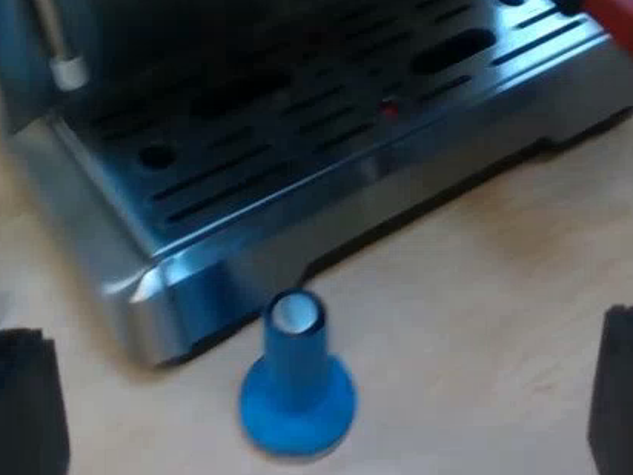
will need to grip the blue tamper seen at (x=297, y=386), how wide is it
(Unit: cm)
4.4 centimeters
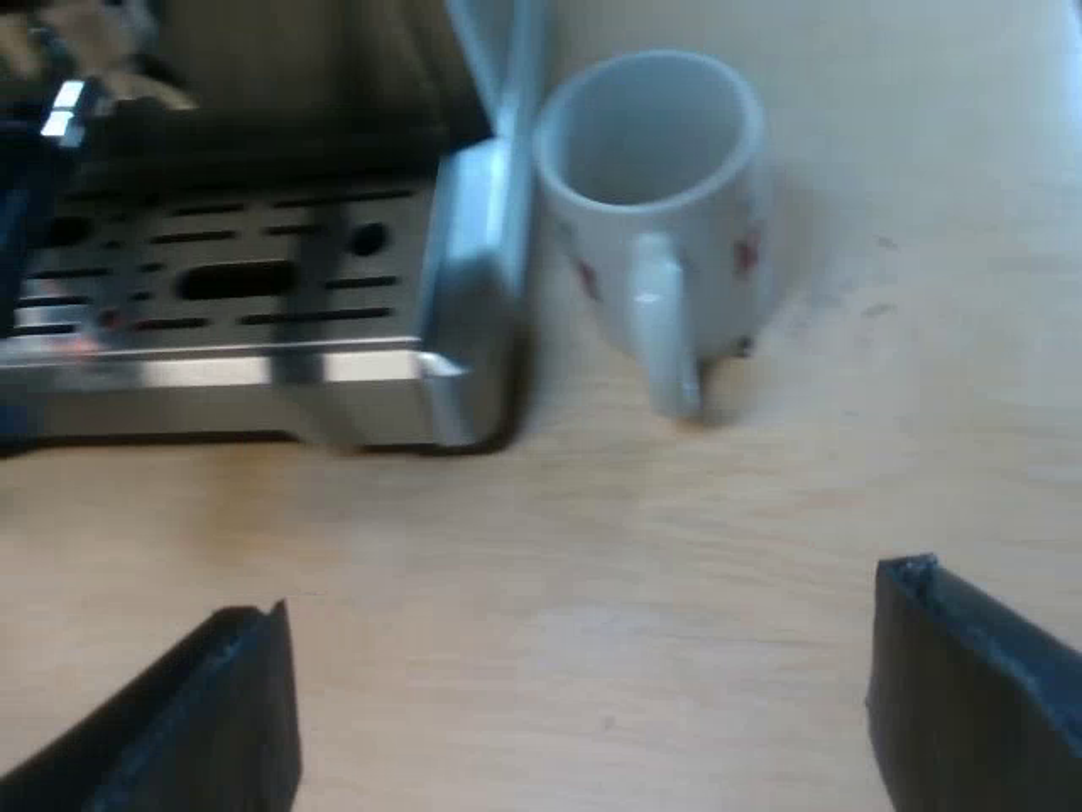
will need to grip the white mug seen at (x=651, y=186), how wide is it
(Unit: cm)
8.0 centimeters
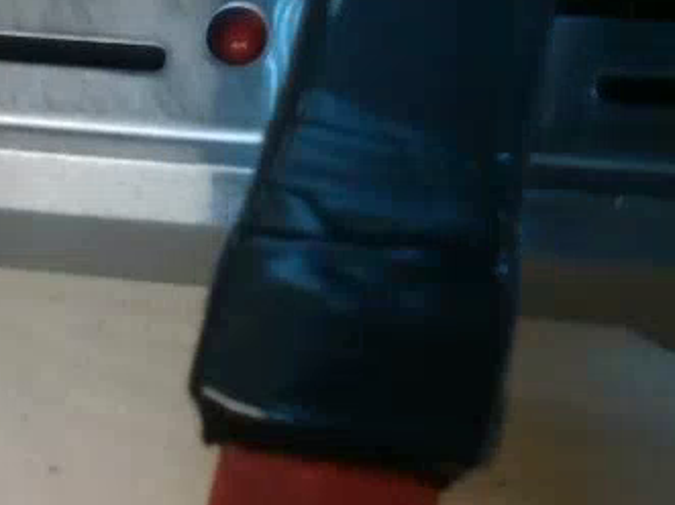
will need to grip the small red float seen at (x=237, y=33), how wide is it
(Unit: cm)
1.1 centimeters
